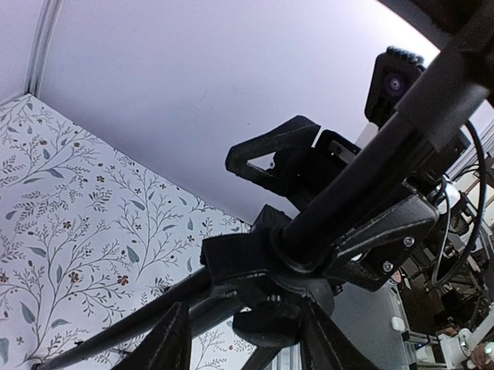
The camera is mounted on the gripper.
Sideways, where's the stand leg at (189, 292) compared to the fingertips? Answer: 2.5 cm to the left
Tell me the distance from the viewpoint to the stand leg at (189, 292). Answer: roughly 10.7 cm
